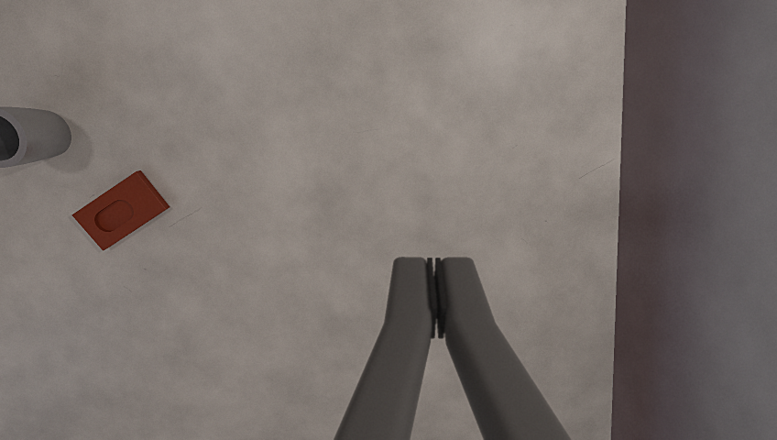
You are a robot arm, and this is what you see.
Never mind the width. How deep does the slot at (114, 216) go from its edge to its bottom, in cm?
Approx. 0.4 cm.
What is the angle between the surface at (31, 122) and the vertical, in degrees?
Approx. 2 deg.
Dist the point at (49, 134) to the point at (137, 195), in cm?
Approx. 7.2 cm.
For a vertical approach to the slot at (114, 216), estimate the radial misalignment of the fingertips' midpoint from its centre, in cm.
Approx. 23.5 cm.
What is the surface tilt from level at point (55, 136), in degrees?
Approx. 86 deg.
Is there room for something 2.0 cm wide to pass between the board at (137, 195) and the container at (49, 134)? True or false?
True.
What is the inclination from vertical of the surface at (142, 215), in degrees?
Approx. 89 deg.
